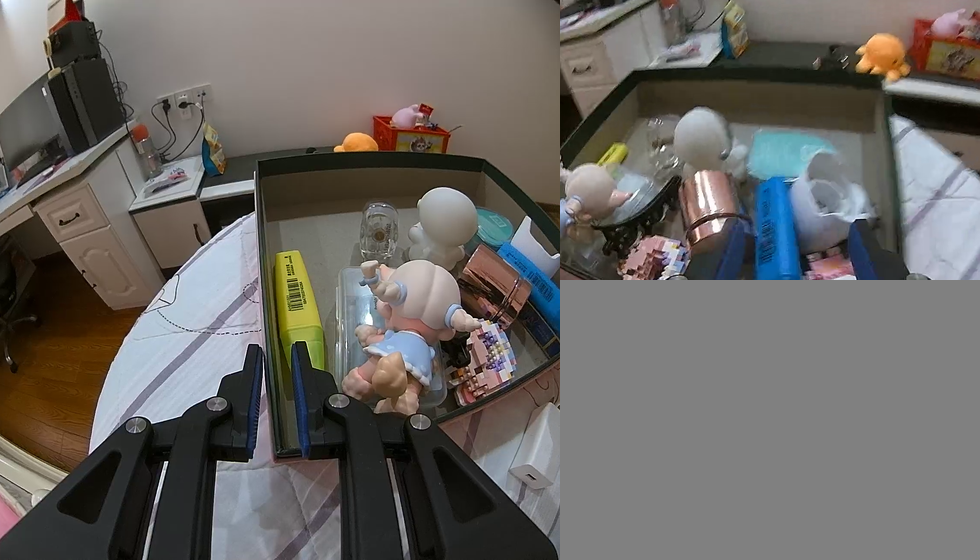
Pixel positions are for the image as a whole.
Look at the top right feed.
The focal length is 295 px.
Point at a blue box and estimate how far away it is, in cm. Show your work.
Position in the image: (778, 255)
Edges: (755, 256), (800, 254)
Apparent size = √((800 - 755)² + (256 - 254)²) = 45 px
Actual size ≈ 2.5 cm
Depth = focal length · actual size / apparent size = 295 · 2.5 / 45 = 16.4 cm
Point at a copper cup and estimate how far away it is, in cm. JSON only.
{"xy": [708, 205], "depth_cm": 17.5}
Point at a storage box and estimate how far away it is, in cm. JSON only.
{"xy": [748, 79], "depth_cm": 29.1}
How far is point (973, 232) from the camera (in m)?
0.194
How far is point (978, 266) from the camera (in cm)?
17.3
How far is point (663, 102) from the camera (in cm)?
31.4
